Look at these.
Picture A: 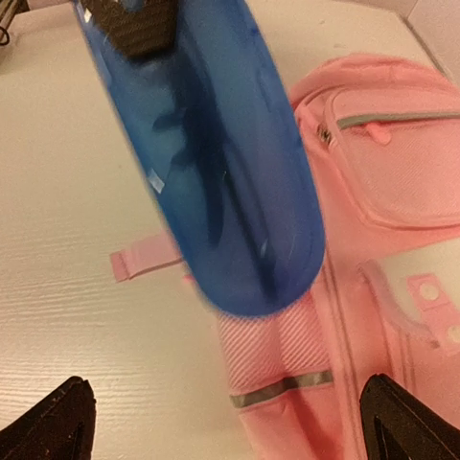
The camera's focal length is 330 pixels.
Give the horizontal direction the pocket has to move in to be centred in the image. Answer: Left.
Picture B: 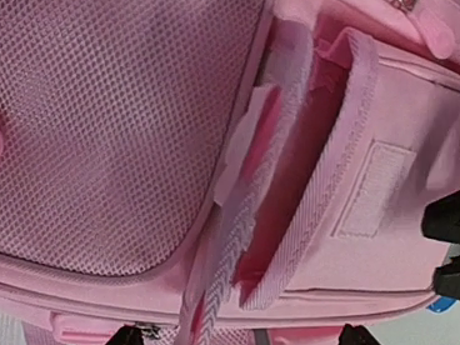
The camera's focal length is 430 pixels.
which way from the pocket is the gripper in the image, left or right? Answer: Left.
